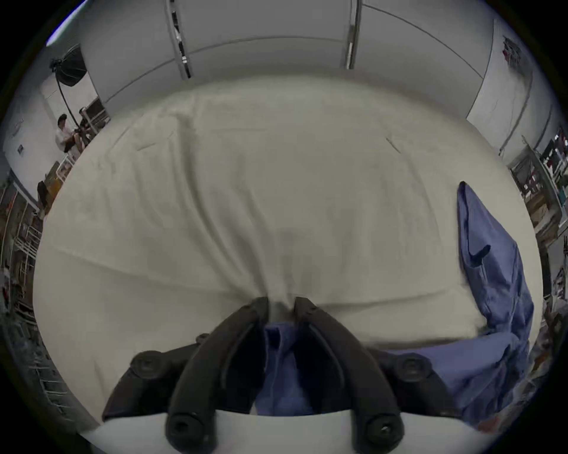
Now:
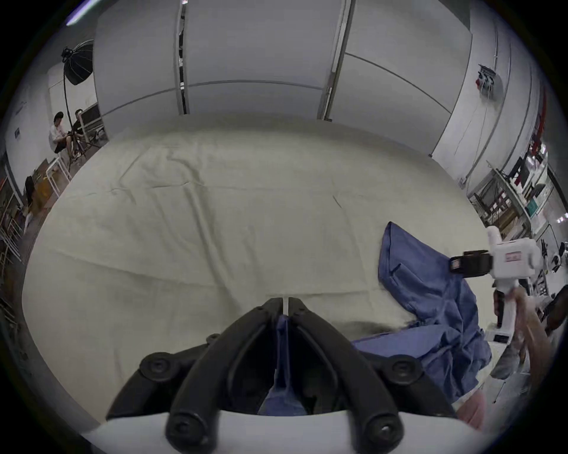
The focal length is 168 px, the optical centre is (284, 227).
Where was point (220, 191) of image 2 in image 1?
[218, 136]
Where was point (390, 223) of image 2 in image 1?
[462, 183]
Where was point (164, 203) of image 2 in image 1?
[145, 166]
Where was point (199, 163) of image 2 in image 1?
[195, 112]
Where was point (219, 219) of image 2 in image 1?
[212, 173]
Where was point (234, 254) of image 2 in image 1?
[234, 229]
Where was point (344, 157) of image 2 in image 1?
[386, 100]
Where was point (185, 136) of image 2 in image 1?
[183, 93]
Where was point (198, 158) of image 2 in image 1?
[195, 108]
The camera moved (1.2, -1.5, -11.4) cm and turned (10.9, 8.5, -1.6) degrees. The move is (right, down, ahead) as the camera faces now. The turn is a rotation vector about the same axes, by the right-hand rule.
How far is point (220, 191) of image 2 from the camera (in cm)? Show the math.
Same point in image 1: (218, 136)
Lens distortion: too large to triangulate
Depth ~ 30.7 cm
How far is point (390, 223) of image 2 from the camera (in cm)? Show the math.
Same point in image 1: (462, 183)
Lens distortion: too large to triangulate
Depth ~ 31.1 cm
